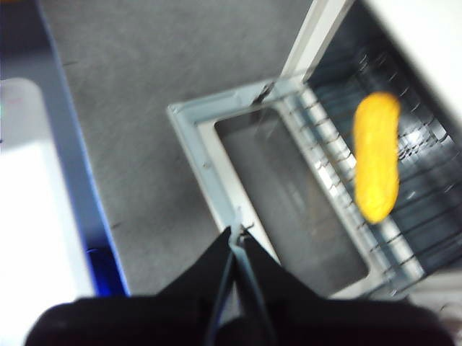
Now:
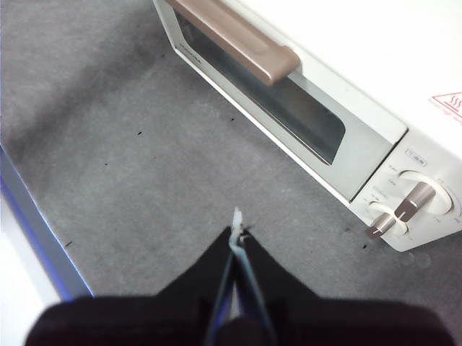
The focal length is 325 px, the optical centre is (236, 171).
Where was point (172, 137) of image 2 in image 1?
[250, 157]
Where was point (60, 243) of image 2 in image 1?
[106, 221]
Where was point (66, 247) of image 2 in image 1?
[112, 229]
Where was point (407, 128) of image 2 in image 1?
out of view
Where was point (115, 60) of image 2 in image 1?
[213, 57]
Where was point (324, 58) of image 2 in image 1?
out of view
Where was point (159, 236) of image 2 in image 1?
hidden
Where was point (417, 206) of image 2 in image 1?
out of view
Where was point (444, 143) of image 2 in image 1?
out of view
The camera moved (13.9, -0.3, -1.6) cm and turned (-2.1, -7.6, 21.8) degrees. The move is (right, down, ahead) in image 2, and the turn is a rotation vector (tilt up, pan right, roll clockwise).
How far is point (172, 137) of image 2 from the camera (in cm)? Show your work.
Match in image 1: (250, 157)
Lens distortion: small
Without the rotation = (250, 157) rotated by (2.1, 7.6, -21.8) degrees = (284, 133)
Parallax in x = 284 - 172 = 112 px
Pixels from centre = 284 - 236 = 48 px
Depth = (focal length · move right - pixels from centre · move ahead) / parallax = (325 · 13.9 - 48 · (-1.6)) / 112 = (4517.5 - (-76.8)) / 112 = 4594.3 / 112 = 41.0 cm
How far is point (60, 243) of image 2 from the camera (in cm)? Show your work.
Match in image 1: (106, 221)
Lens distortion: small
Without the rotation = (106, 221) rotated by (2.1, 7.6, -21.8) degrees = (177, 242)
Parallax in x = 177 - 60 = 117 px
Pixels from centre = 177 - 236 = -59 px
Depth = (focal length · move right - pixels from centre · move ahead) / parallax = (325 · 13.9 - (-59) · (-1.6)) / 117 = (4517.5 - 94.4) / 117 = 4423.1 / 117 = 37.8 cm
